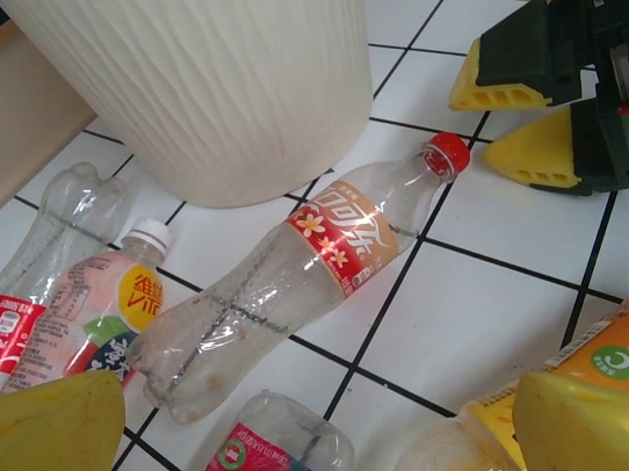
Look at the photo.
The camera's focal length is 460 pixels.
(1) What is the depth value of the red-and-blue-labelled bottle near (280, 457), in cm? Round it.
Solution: Maybe 21 centimeters.
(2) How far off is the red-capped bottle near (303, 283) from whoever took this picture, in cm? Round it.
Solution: I'd estimate 26 centimeters.
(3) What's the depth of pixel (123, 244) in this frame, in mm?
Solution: 313 millimeters, roughly.
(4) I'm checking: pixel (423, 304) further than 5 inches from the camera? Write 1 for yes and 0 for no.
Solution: 1
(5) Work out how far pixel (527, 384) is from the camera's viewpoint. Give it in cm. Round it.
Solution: It's roughly 9 centimeters from the lens.
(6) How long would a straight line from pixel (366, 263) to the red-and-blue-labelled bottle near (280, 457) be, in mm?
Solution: The distance is about 111 millimeters.
